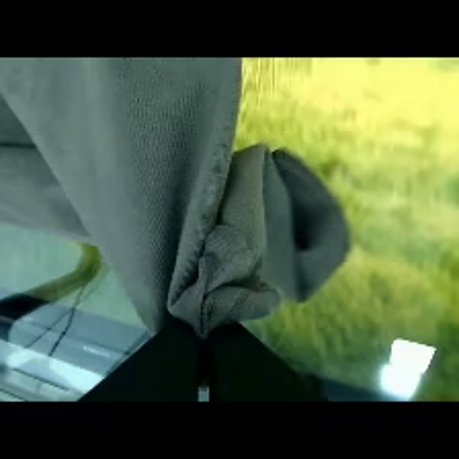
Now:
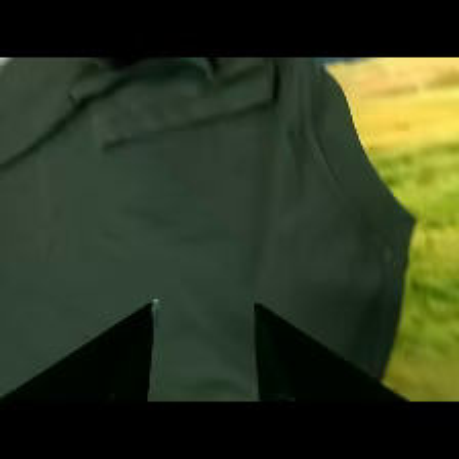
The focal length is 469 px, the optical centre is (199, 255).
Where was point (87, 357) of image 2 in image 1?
on the gripper
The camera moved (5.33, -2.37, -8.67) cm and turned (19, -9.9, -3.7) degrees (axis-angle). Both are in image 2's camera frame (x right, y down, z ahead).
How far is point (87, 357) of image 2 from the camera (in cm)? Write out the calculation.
In image 1: it moves with the camera, so can't triangulate
Depth by eye ~ 11.9 cm
